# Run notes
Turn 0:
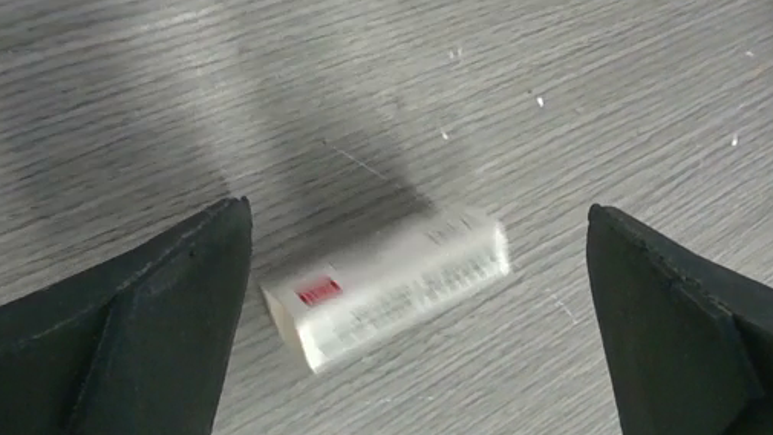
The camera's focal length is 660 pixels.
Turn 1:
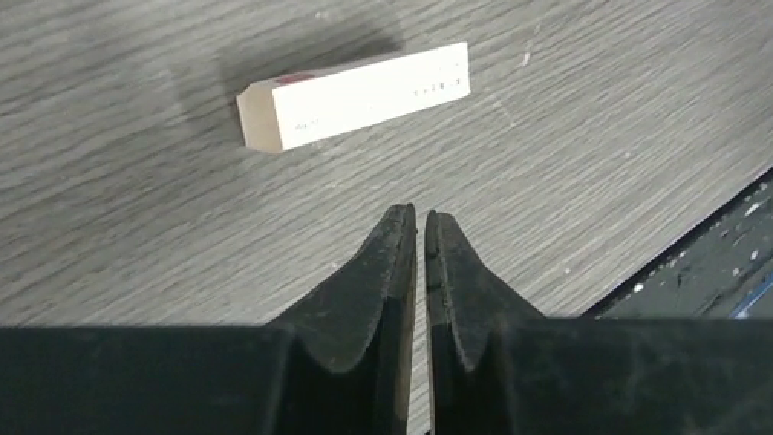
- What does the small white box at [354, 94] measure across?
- Looks like 0.015 metres.
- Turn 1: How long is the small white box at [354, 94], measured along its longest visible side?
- I'd put the small white box at [354, 94] at 0.061 metres.
